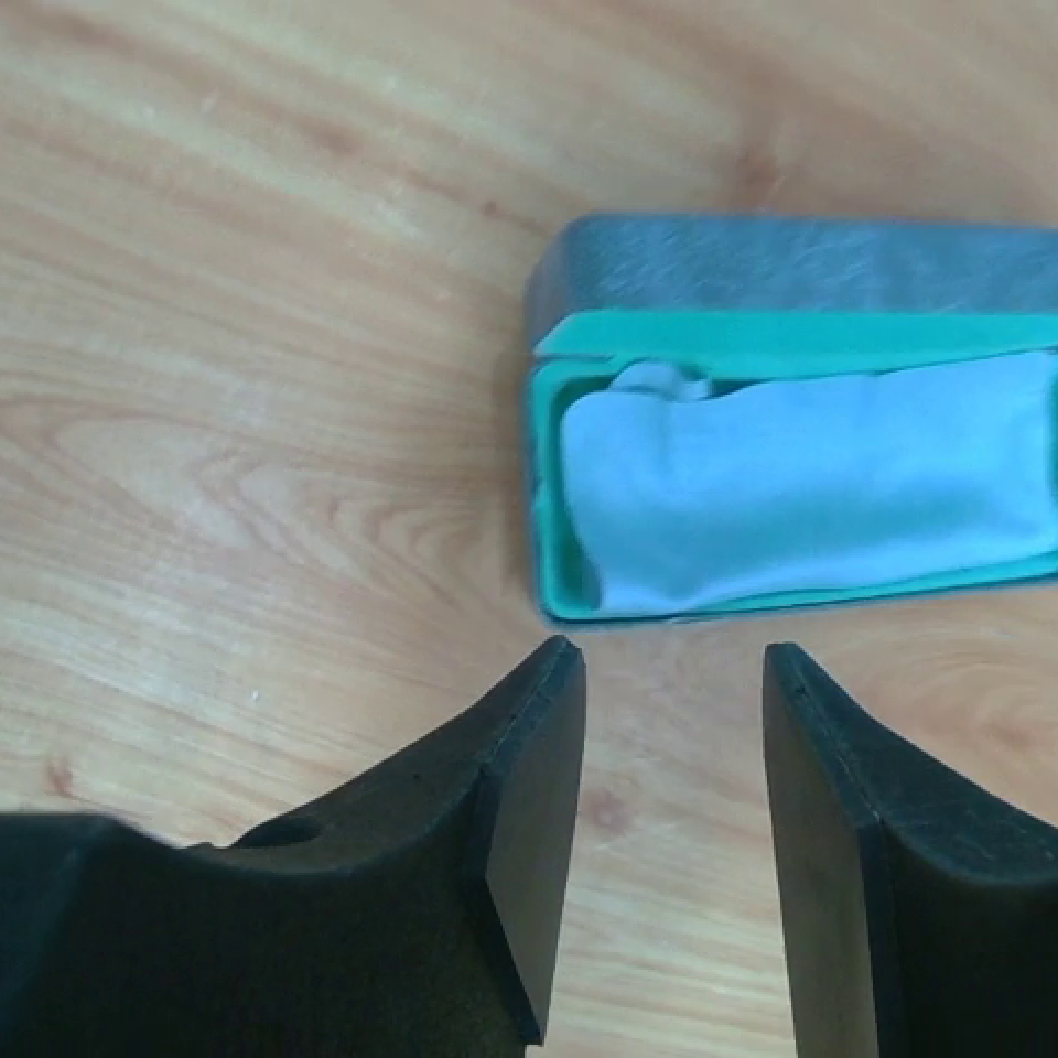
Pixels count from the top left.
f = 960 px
Question: How wide should I open the fingers to get around the cloth at (851, 479)?
Answer: 0.054 meters

Question: What's the camera's distance to the cloth at (851, 479)?
Answer: 0.253 meters

